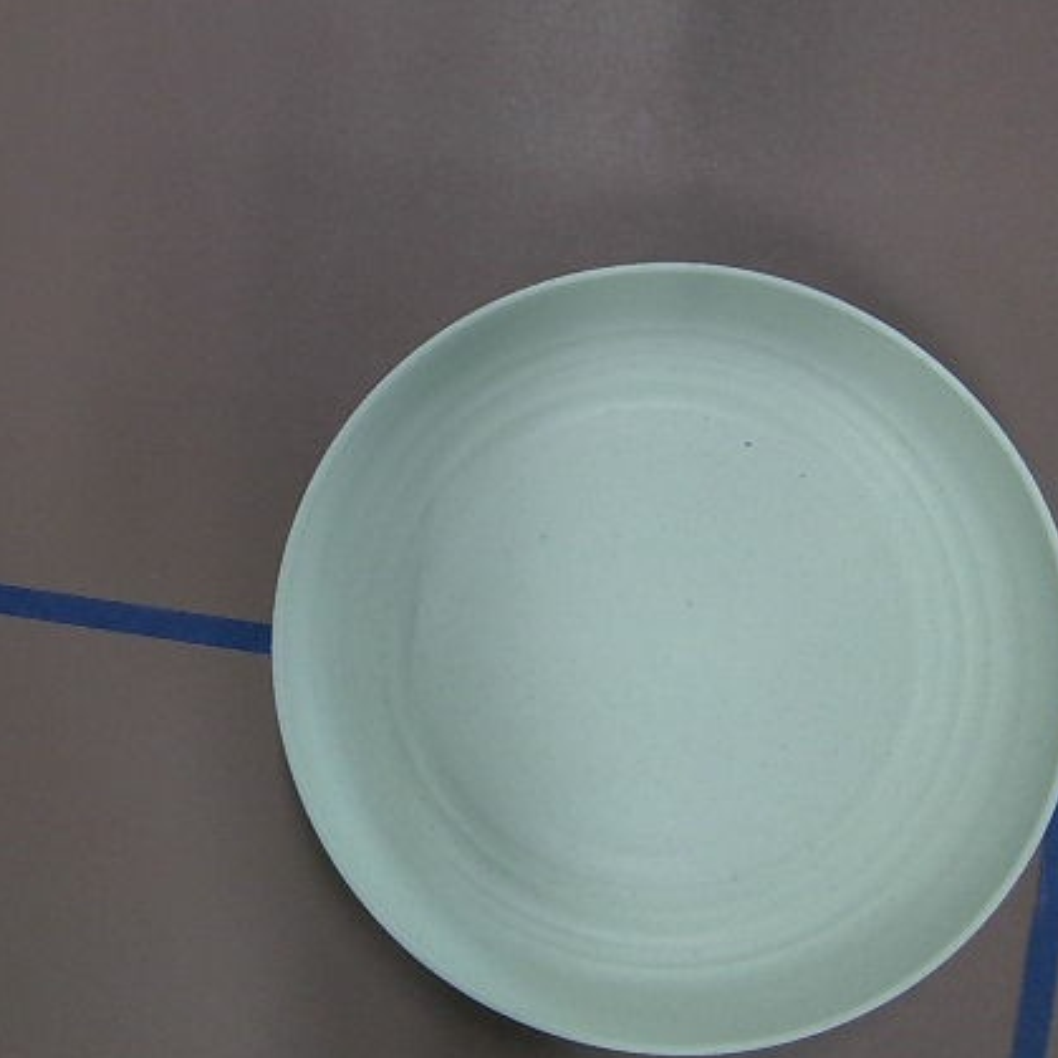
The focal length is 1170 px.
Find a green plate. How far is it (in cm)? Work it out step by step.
Pixel: (677, 622)
Edge pixels: (675, 266), (675, 1051)
Apparent size = 1051 - 266 = 785 px
Actual size ≈ 23.4 cm
Distance from the camera = focal length * actual size / apparent size = 1170 * 23.4 / 785 = 34.9 cm
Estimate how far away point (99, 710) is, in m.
0.39
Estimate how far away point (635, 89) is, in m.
0.37
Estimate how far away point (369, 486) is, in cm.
35.7
